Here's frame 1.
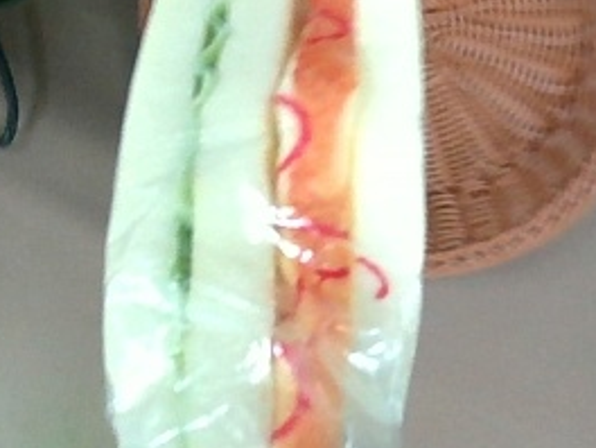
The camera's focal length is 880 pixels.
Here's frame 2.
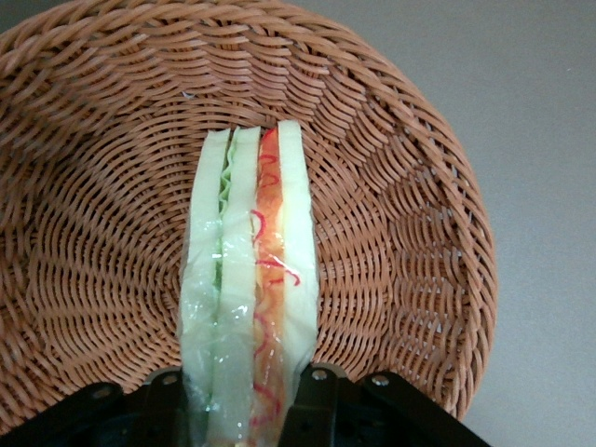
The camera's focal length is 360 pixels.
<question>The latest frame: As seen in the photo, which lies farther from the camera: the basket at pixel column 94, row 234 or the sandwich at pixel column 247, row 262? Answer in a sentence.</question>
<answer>Ranking the basket at pixel column 94, row 234 and the sandwich at pixel column 247, row 262 by depth, the farther comes out as the basket.</answer>
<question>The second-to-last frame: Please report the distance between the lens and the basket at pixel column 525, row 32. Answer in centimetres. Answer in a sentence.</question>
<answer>Seen from the camera, the basket at pixel column 525, row 32 lies at a depth of 49.2 cm.</answer>
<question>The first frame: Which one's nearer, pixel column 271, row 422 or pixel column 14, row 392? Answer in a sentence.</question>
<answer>Looking at pixel column 271, row 422 and pixel column 14, row 392, the camera sits closer to pixel column 271, row 422.</answer>
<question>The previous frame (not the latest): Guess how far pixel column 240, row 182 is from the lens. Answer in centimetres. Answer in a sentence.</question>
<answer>Pixel column 240, row 182 is at a depth of 12.0 cm.</answer>
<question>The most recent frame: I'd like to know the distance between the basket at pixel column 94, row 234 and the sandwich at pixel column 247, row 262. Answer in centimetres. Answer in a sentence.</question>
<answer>From the basket at pixel column 94, row 234 to the sandwich at pixel column 247, row 262 it is 12.7 cm.</answer>
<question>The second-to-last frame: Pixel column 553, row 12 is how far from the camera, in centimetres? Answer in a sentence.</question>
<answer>Pixel column 553, row 12 is at a depth of 48.3 cm.</answer>
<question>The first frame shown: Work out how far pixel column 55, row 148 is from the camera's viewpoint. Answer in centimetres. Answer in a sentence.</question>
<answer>In camera coordinates, pixel column 55, row 148 has a depth of 61.1 cm.</answer>
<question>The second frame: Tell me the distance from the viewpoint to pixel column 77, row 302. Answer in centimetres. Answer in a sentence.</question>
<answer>The estimated depth of pixel column 77, row 302 from the camera is 21.0 cm.</answer>
